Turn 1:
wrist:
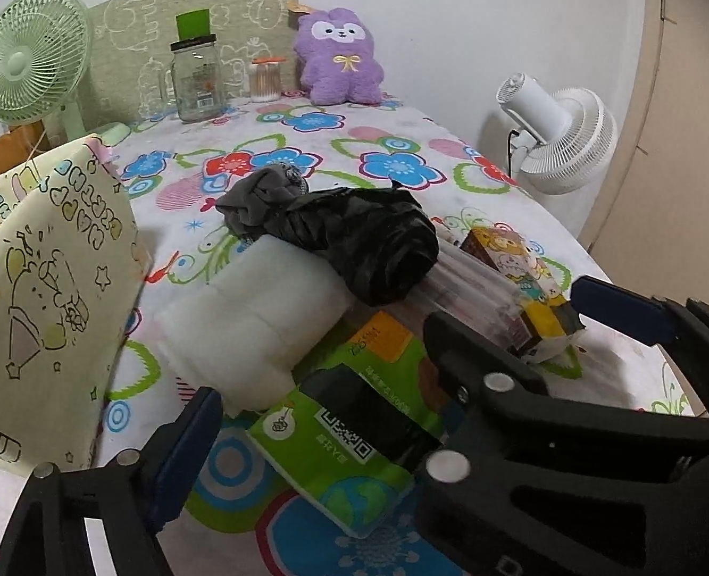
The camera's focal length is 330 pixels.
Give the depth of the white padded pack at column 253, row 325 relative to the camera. Roughly 128 mm.
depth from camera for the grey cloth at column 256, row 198 It's roughly 181 mm from the lens.
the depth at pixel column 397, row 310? Maybe 139 mm.
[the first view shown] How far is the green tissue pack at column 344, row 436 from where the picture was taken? I'd say 99 mm.
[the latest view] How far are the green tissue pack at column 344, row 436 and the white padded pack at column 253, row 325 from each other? Close to 59 mm.
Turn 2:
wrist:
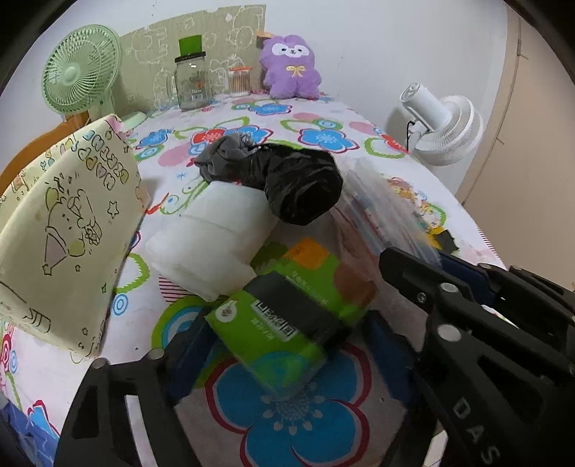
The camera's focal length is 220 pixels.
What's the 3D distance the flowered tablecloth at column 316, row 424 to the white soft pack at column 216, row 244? Approximately 110 mm.
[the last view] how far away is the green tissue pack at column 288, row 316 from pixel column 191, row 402 approx 72 mm
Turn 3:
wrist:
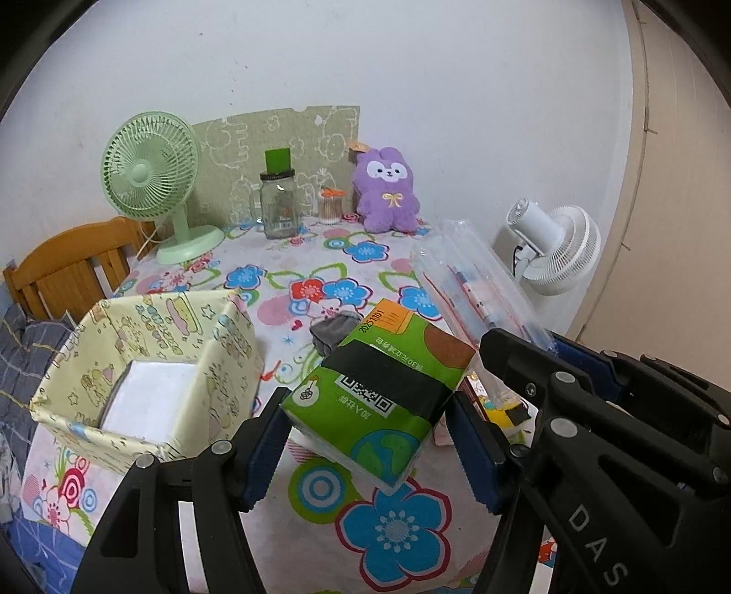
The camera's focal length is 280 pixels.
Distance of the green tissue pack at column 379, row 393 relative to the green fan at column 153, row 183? That's roughly 515 mm.
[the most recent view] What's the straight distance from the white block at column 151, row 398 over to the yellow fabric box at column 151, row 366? My estimate is 46 mm.
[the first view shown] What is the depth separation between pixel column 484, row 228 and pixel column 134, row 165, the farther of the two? Estimated 141 mm.
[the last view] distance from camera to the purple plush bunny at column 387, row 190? The camera is 546 mm from the purple plush bunny at column 387, row 190.
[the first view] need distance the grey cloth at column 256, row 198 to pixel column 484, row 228 ~131 mm
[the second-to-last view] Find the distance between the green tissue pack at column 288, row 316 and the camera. Maybe 96 mm.
